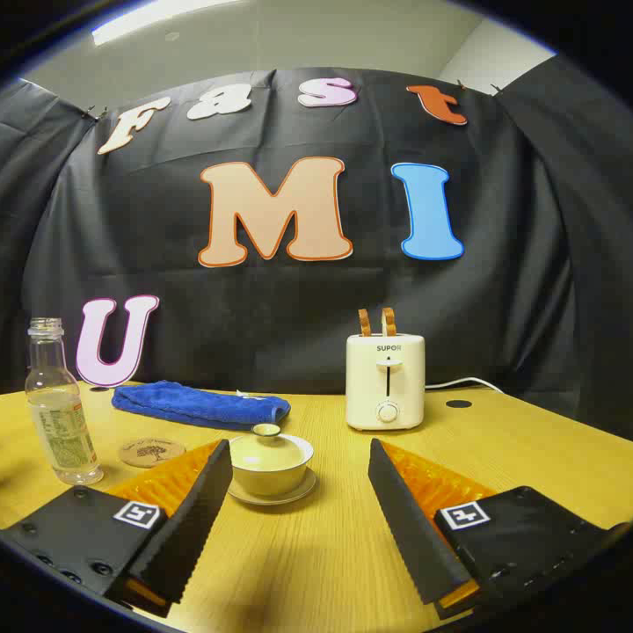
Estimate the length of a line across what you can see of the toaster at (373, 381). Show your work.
Real span: about 13.2 cm
Endpoints: (345, 381), (424, 381)
Span in pixels = 424 - 345 = 79 px
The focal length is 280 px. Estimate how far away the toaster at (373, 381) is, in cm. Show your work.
Depth = focal length * real span / span in pixels = 280 * 13.2 / 79 = 46.8 cm
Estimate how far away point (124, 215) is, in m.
0.724
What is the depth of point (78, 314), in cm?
75.8
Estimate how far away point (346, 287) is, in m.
0.690
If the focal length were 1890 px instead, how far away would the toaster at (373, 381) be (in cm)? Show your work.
Depth = focal length * real span / span in pixels = 1890 * 13.2 / 79 = 315.8 cm
